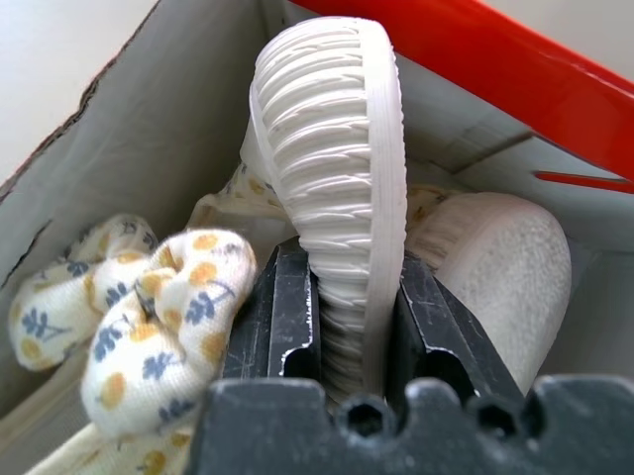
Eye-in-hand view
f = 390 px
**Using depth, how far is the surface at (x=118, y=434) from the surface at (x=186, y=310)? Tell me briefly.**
Estimated: 2.3 centimetres.

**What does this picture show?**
A black gripper is holding a pale, ribbed item that looks like a shoe sole inside a cardboard box, with knotted printed fabric beside it.

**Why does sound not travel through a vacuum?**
Sound needs a material such as air, water or a solid to carry its vibrations.

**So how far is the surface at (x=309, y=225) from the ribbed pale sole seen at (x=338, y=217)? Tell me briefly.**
Around 0.5 centimetres, point to point.

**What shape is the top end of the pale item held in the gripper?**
Its top end is rounded.

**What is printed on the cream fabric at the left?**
Yellow spots or fruit and blue leafy sprigs

